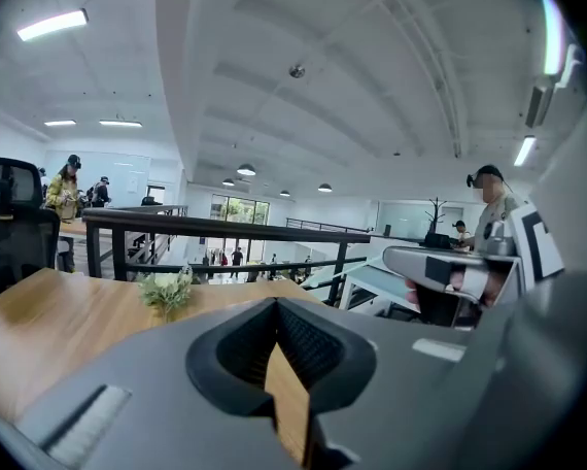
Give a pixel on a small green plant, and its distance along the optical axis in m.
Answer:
(167, 291), 0.395 m

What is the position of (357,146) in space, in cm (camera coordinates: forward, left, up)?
(477.9, -229.0, 302.1)

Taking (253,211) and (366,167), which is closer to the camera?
(366,167)

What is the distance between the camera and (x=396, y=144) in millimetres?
4080

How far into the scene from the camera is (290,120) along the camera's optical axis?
3649mm

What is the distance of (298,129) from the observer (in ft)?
13.403

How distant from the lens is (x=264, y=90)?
100.52 inches

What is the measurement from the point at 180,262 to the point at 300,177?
20.750 feet

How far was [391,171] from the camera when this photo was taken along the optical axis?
5283 mm

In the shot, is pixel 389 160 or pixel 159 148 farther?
pixel 389 160

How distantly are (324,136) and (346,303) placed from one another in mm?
4934

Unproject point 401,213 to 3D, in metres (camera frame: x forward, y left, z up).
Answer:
(6.115, -4.711, 0.860)

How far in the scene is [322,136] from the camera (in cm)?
440.5

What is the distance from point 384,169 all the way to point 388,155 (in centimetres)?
63.5

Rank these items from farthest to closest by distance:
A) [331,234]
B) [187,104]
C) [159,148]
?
1. [159,148]
2. [187,104]
3. [331,234]

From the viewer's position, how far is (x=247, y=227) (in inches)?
30.27

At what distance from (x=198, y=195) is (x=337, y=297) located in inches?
256.88

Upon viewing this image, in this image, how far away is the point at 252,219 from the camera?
23.160ft
